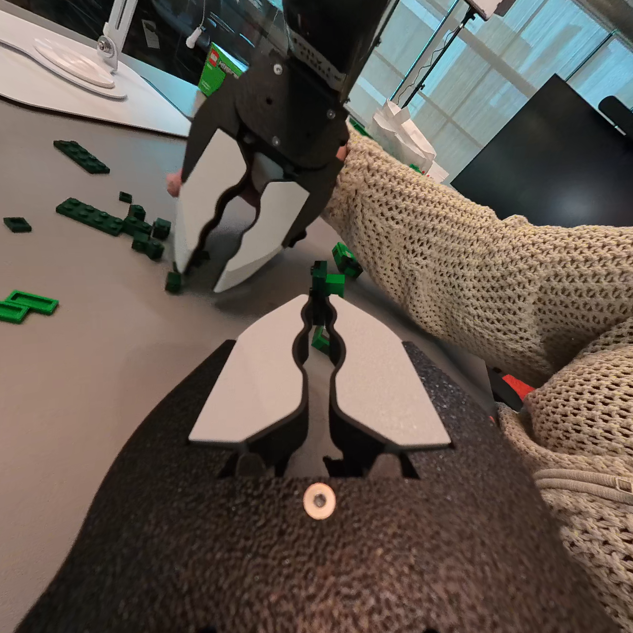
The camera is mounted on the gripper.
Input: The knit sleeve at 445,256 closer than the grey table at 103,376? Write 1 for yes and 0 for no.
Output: 0
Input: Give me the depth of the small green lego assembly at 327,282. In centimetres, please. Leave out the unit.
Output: 13.7
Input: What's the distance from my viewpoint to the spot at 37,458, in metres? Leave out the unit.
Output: 0.096
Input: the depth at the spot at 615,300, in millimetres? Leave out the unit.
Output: 230
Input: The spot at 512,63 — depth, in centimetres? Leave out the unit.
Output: 309.2
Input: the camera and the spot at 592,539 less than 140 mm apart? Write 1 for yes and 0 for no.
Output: 0
